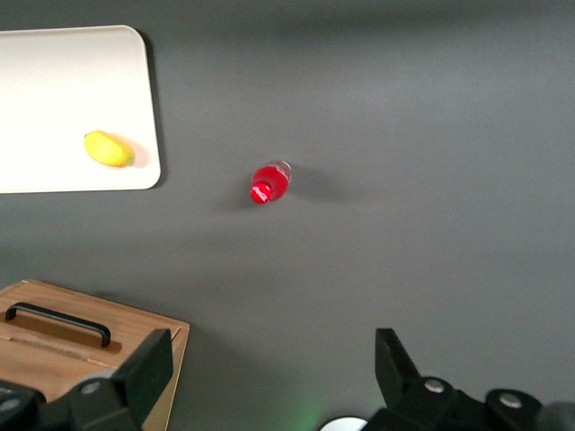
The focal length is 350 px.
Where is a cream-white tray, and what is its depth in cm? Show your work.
Position in the image: (54, 100)
Edge pixels: (76, 28), (81, 190)
Size in the image = sqrt((81 - 76)^2 + (190 - 28)^2) = 162 px
Actual size ≈ 27.3 cm
Distance = focal length * actual size / size in the image = 350 * 27.3 / 162 = 59.0 cm
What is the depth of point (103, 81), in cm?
58.1
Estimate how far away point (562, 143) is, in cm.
57.0
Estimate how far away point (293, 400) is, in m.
0.718
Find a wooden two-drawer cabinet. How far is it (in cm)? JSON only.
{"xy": [82, 345], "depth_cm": 54.7}
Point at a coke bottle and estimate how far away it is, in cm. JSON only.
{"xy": [270, 184], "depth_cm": 44.0}
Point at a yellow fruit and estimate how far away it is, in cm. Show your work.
Position in the image: (109, 149)
Edge pixels: (104, 165), (113, 134)
Size in the image = sqrt((113 - 104)^2 + (165 - 134)^2) = 32 px
Actual size ≈ 5.4 cm
Distance = focal length * actual size / size in the image = 350 * 5.4 / 32 = 59.1 cm
